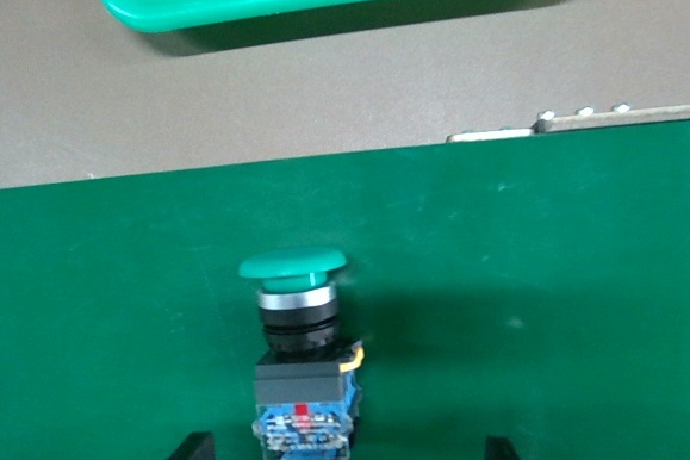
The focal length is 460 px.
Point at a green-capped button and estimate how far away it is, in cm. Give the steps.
Location: (287, 271)
Endpoints: (238, 272), (336, 268)
Apparent size = sqrt((336 - 238)**2 + (272 - 268)**2) = 98 px
Real size ~ 3.7 cm
Depth = focal length * real size / apparent size = 460 * 3.7 / 98 = 17.4 cm
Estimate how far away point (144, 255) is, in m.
0.19
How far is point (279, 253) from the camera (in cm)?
18.1
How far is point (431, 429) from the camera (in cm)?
18.9
